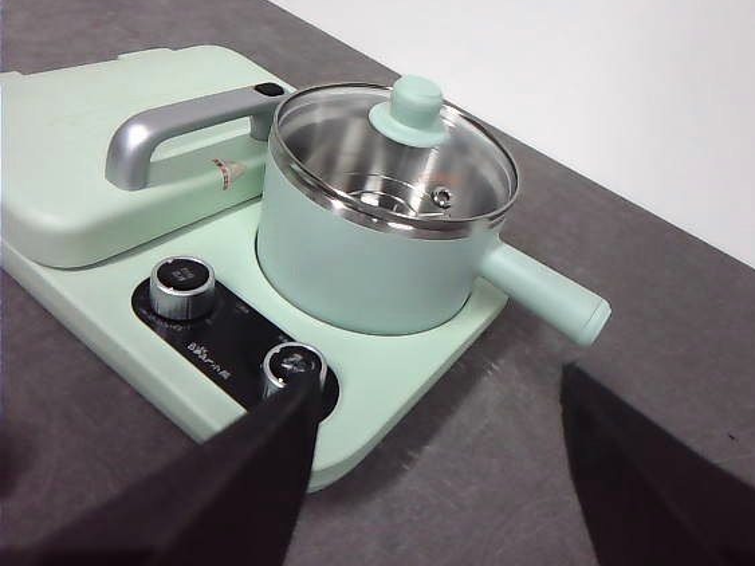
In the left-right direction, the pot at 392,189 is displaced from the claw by 3 centimetres left.
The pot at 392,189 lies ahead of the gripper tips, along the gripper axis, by 30 centimetres.
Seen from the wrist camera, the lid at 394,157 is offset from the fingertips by 3 centimetres left.
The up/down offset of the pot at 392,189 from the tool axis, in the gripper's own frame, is 5 centimetres down.
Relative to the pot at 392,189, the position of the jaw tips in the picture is lower.
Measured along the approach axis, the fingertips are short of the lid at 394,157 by 28 centimetres.
